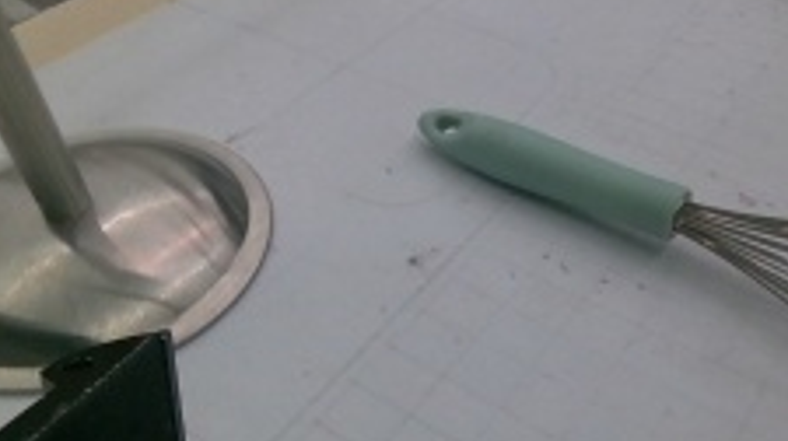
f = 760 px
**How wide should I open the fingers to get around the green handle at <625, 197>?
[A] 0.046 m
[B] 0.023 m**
[B]

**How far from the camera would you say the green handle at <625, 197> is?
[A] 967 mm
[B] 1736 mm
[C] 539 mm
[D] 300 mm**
[D]

